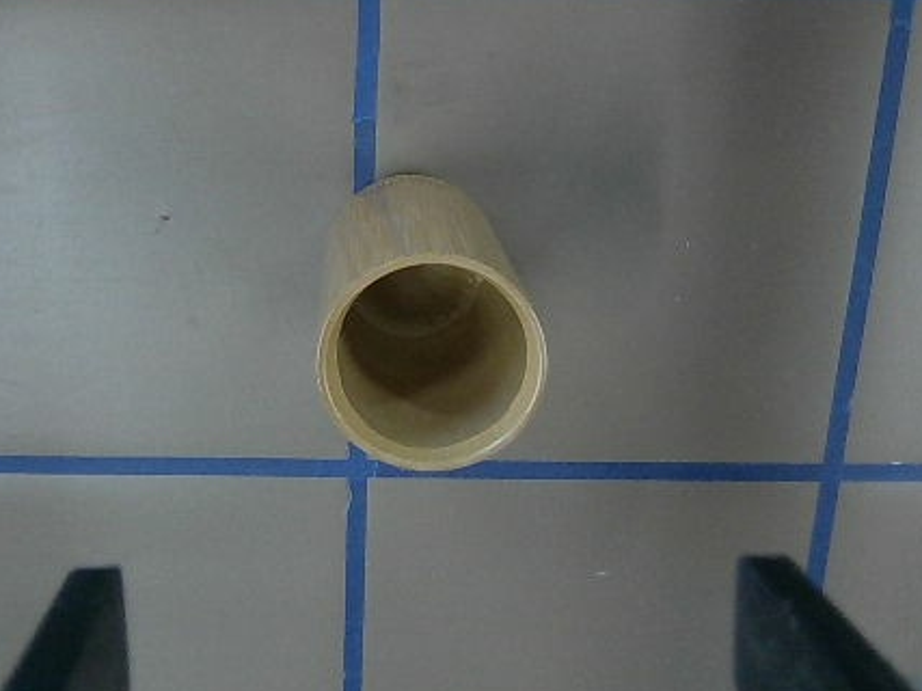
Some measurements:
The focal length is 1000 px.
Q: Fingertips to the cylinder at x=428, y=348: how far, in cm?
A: It's 29.8 cm.
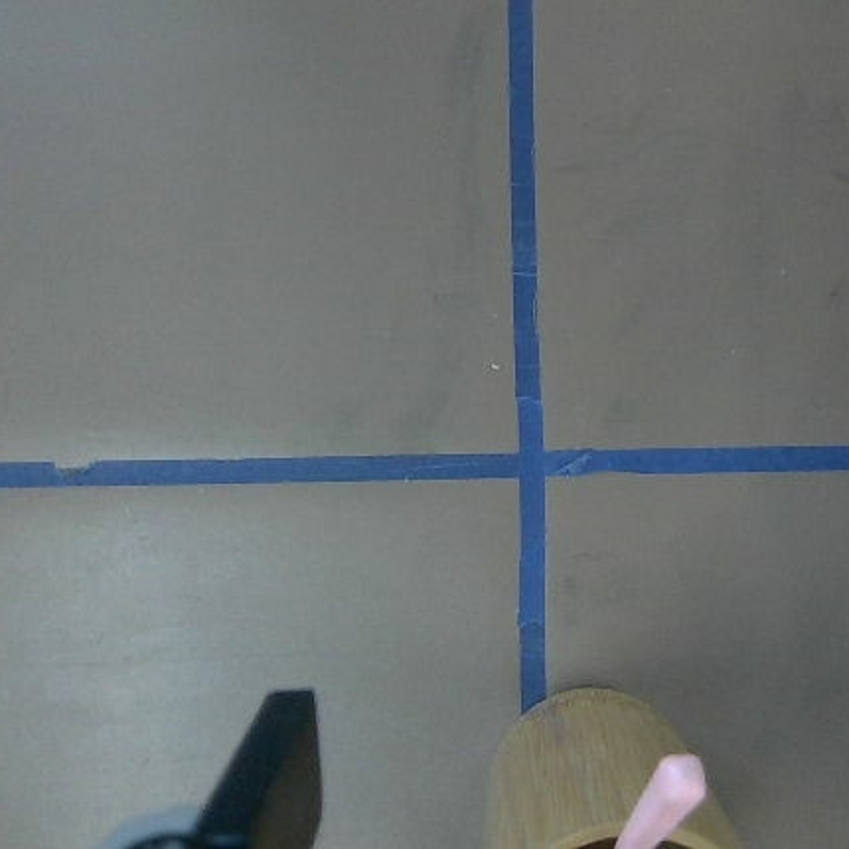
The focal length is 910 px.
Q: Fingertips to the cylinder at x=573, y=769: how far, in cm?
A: It's 13.3 cm.
